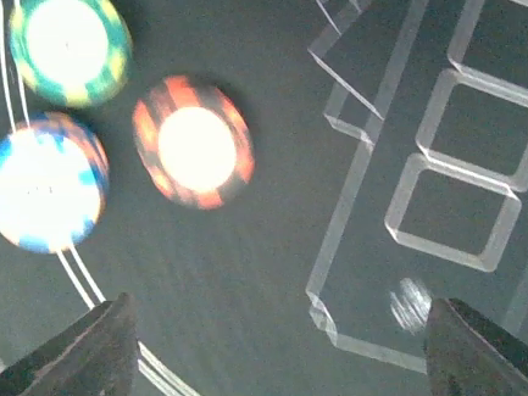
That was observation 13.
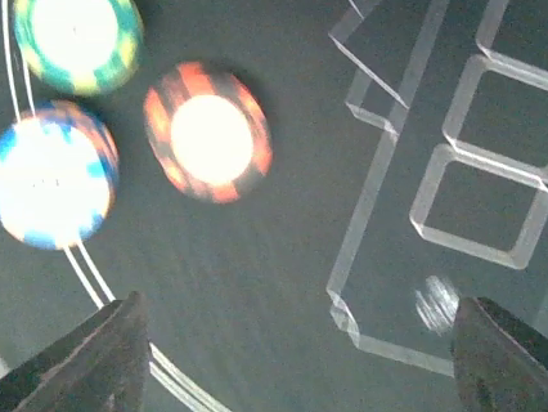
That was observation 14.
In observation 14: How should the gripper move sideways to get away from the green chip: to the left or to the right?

right

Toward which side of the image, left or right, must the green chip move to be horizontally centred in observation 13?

right

